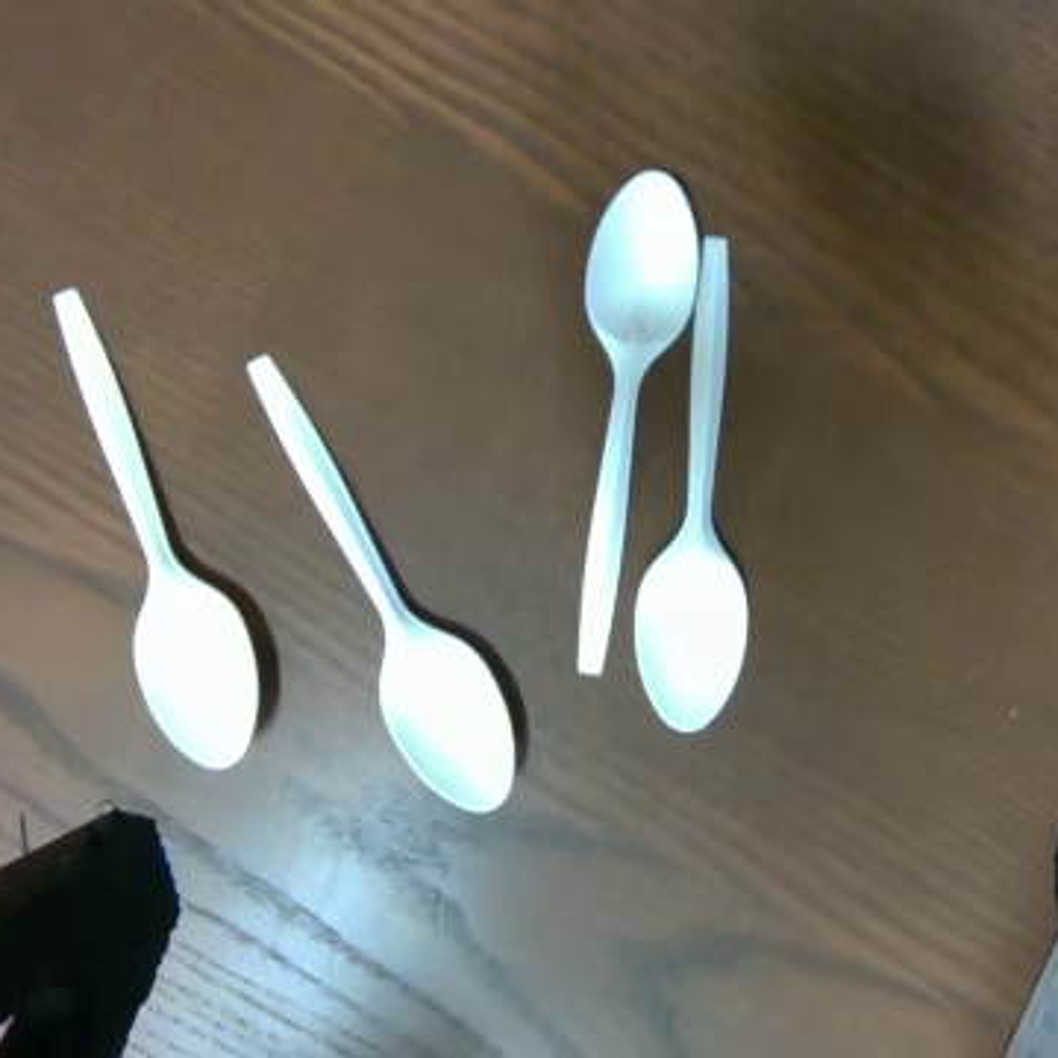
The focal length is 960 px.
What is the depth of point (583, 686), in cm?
32.3
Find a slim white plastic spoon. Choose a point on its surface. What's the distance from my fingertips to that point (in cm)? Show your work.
Where the fingertips would meet: pixel (593, 868), depth ≈ 9.5 cm
Slim white plastic spoon: pixel (645, 248), depth ≈ 31.9 cm
Forward = object depth - fingertip depth = 31.9 - 9.5 = 22.4 cm
Right of the fingertips ≈ 1.5 cm
Down from the fingertips ≈ -12.8 cm
Total distance = √(forward² + right² + down²) = √(22.4² + 1.5² + (-12.8)²) = 25.8 cm
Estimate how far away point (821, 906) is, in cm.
32.3
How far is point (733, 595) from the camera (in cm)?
31.7
